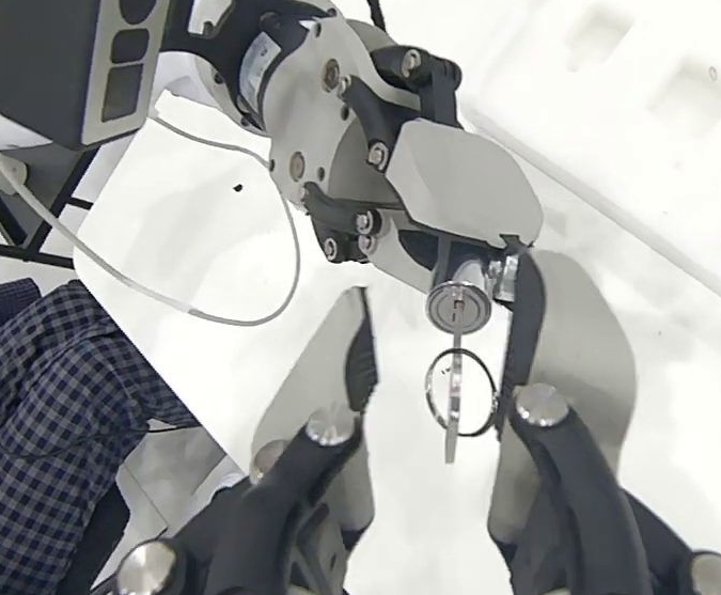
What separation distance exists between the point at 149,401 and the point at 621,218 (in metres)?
0.726

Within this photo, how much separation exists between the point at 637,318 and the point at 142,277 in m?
0.519

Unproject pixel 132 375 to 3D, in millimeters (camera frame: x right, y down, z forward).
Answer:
(-330, 112, 798)

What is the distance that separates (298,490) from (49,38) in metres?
0.141

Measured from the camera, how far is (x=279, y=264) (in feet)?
1.734

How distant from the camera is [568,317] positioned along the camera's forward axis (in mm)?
98

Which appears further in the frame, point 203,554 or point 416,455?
point 416,455

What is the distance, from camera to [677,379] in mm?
347

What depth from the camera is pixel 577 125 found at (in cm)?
37.1

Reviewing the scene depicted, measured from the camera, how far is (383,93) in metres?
0.177

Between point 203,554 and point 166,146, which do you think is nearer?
point 203,554

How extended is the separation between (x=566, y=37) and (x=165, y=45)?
0.317 meters

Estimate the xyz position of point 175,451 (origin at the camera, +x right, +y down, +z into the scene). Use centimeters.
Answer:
(-45.9, 37.9, 134.9)

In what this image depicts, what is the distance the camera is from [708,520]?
0.326 m

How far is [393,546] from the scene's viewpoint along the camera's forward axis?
43.7 cm

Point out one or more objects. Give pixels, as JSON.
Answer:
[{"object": "key", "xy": [453, 398]}]

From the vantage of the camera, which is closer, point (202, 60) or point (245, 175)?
point (202, 60)

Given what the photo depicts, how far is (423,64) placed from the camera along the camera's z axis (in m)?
0.170
